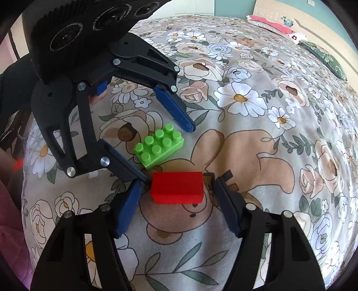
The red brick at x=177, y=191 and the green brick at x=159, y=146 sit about 3.9 cm from each other.
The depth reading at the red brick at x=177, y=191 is 9.5 cm.
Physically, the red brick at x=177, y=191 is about 3.9 cm in length.
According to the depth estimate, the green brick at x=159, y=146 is 11.1 cm from the camera.
